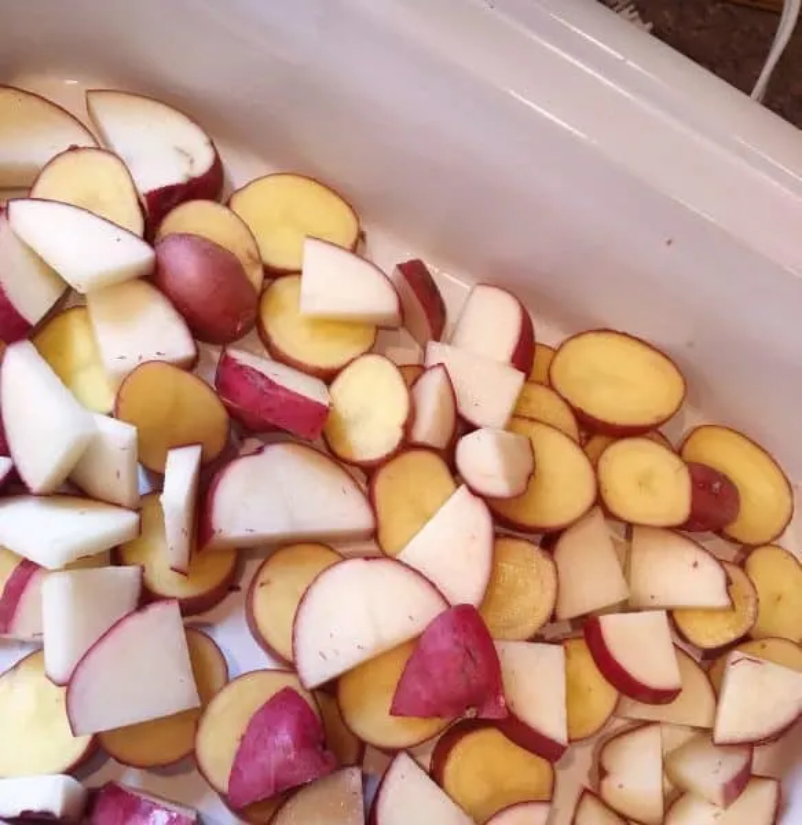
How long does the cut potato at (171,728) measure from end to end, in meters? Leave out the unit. 0.048
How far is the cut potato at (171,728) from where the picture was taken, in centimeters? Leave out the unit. 59.4
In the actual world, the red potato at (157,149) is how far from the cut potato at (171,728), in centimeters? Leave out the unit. 20.3
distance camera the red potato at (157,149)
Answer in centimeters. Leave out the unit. 64.8
